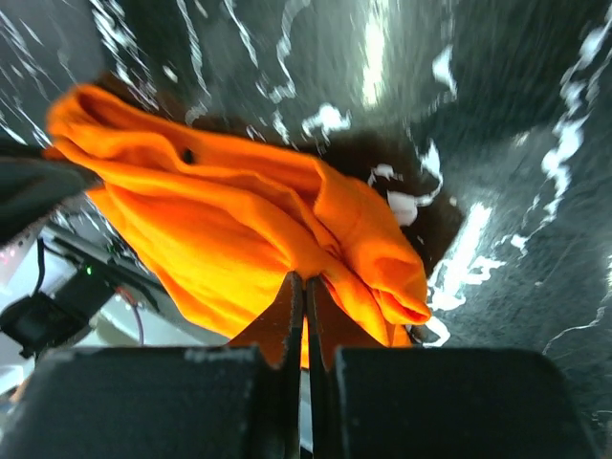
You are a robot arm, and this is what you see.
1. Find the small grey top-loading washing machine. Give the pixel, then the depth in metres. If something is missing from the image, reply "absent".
absent
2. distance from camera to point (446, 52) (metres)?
Maybe 0.106 m.
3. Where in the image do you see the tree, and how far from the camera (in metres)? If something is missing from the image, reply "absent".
absent
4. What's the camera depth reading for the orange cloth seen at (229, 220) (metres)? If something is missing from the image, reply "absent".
Close to 0.195 m.
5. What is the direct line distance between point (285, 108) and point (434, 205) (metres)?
~0.071 m
